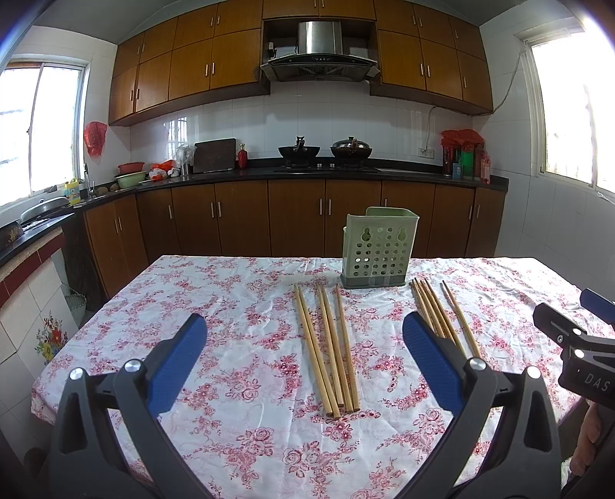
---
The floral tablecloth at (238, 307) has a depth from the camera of 0.37 meters.
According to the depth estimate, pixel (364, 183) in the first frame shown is 1.45 meters from the camera.
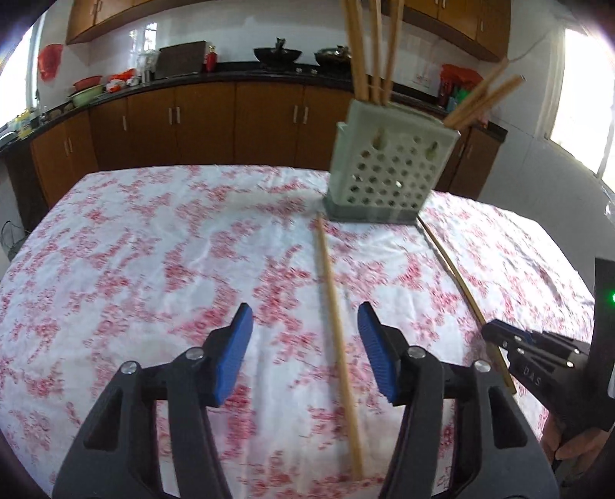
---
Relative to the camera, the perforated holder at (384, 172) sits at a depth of 0.23 meters.
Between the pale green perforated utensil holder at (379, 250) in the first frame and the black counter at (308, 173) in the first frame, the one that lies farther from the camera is the black counter.
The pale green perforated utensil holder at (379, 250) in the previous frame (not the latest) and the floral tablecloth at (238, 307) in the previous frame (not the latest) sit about 0.26 meters from each other.
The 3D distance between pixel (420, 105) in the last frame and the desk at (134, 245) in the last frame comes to 1.54 meters.
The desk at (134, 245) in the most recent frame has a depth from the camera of 0.20 meters.
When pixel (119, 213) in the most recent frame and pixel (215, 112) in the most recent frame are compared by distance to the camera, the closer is pixel (119, 213) in the most recent frame.
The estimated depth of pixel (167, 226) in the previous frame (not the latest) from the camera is 1.60 meters.
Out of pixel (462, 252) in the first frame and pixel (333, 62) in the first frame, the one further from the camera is pixel (462, 252) in the first frame.
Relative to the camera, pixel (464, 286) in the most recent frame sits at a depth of 0.22 meters.
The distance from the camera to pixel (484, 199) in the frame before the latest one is 1.42 meters.
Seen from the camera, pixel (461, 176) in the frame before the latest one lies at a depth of 1.63 meters.
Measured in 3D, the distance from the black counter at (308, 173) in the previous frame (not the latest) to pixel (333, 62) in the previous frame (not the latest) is 0.87 meters.
